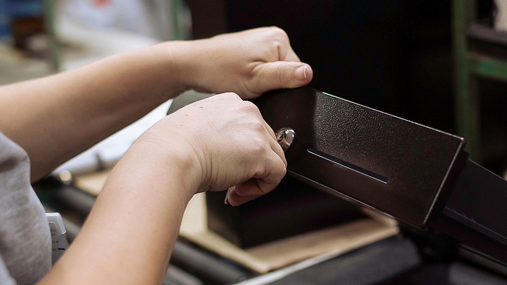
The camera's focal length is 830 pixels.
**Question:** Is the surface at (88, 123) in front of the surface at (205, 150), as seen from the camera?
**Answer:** No

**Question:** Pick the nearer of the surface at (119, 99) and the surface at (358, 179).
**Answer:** The surface at (358, 179)

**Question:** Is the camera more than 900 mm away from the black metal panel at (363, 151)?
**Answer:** No

